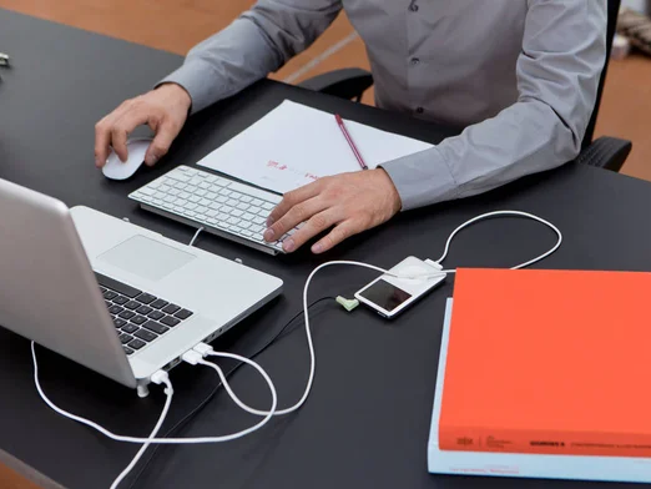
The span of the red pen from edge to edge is 0.01 m.
